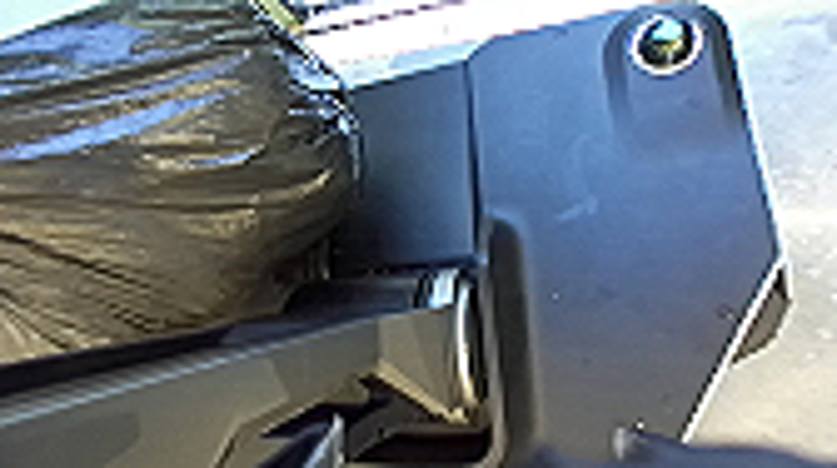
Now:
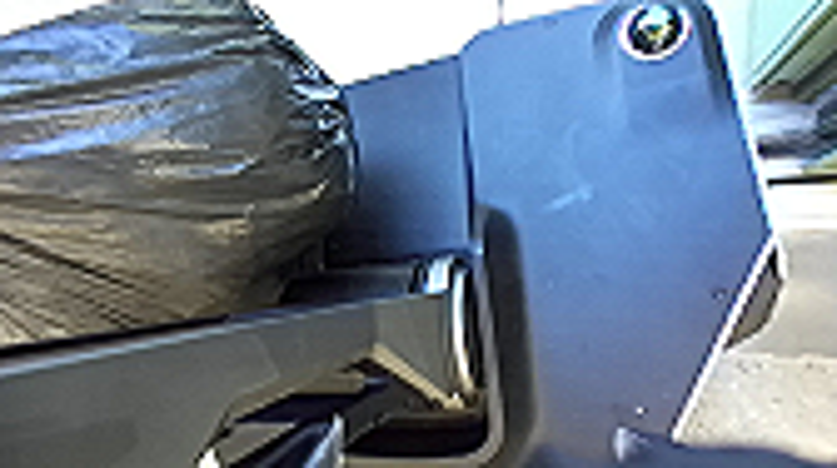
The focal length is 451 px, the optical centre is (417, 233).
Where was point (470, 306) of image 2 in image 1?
[475, 319]
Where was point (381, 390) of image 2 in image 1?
[384, 405]
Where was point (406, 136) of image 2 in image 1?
[412, 144]
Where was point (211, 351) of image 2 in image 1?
[217, 386]
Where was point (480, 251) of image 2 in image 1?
[485, 262]
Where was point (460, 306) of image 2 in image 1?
[465, 320]
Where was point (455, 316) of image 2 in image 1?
[460, 330]
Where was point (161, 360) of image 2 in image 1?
[167, 399]
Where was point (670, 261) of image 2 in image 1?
[675, 279]
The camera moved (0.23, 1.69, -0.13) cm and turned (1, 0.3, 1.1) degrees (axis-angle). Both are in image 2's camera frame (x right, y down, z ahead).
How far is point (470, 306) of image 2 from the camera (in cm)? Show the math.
Match in image 1: (475, 319)
Lens distortion: small
With the camera's turn undone = (475, 319) rotated by (-1, -0.3, -1.1) degrees = (475, 326)
Parallax in y = 326 - 306 = 20 px
Pixels from centre = 326 - 233 = 93 px
Depth = (focal length · move down - pixels from centre · move ahead) / parallax = (451 · 1.69 - 93 · (-0.13)) / 20 = (762.19 - (-12.09)) / 20 = 774.28 / 20 = 38.7 cm
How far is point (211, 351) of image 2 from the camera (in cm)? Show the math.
Match in image 1: (217, 386)
Lens distortion: small
With the camera's turn undone = (217, 386) rotated by (-1, -0.3, -1.1) degrees = (216, 399)
Parallax in y = 399 - 351 = 48 px
Pixels from centre = 399 - 233 = 166 px
Depth = (focal length · move down - pixels from centre · move ahead) / parallax = (451 · 1.69 - 166 · (-0.13)) / 48 = (762.19 - (-21.58)) / 48 = 783.77 / 48 = 16.3 cm
